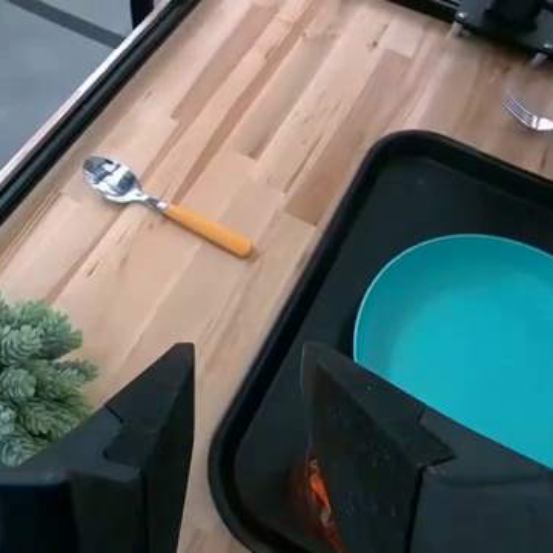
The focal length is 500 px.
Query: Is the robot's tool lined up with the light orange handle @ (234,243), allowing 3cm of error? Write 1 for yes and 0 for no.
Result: 0
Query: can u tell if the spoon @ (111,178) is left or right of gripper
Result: From what I can see, left.
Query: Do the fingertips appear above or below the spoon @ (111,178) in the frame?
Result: The fingertips appear below the spoon @ (111,178) in the frame.
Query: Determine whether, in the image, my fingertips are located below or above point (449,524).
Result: In the image, the fingertips are above point (449,524).
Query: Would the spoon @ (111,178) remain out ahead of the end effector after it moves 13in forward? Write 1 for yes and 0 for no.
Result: 1
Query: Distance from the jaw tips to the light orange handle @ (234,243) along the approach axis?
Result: The light orange handle @ (234,243): 0.378m.
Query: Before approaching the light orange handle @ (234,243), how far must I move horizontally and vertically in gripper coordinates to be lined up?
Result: Move the gripper 0.013m to the right and 0.078m down.
